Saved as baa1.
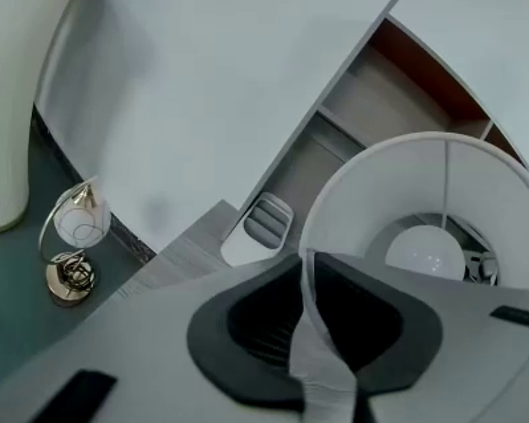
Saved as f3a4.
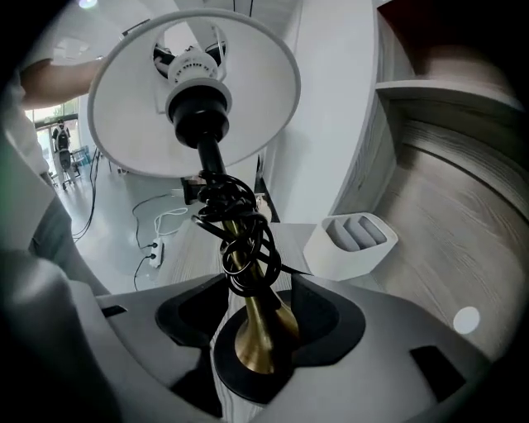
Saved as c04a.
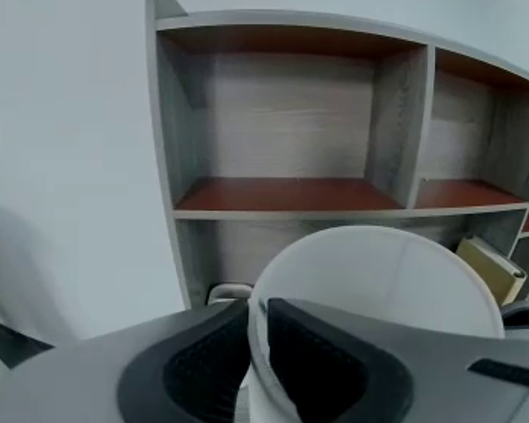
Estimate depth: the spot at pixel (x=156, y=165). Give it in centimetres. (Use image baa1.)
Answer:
About 57.4 centimeters.
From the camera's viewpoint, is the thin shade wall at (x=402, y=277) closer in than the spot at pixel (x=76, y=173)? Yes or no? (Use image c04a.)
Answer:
Yes.
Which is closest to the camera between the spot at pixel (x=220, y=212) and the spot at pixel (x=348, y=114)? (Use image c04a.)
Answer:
The spot at pixel (x=220, y=212) sits closer.
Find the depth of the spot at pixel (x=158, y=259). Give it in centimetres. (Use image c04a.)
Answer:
Roughly 45.8 centimeters.
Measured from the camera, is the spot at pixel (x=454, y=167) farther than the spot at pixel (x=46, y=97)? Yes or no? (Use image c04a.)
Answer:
Yes.
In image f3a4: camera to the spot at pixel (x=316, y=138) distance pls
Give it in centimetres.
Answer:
Depth: 49.7 centimeters.
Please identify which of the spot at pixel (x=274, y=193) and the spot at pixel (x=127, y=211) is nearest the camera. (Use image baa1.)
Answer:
The spot at pixel (x=274, y=193) sits closer.
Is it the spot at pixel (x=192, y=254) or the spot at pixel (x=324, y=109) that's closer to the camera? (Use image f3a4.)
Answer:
It's the spot at pixel (x=192, y=254).
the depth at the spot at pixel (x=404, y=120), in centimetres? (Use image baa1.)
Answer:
It's about 36.5 centimeters away.
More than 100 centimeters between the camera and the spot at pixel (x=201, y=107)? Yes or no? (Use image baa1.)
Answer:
No.
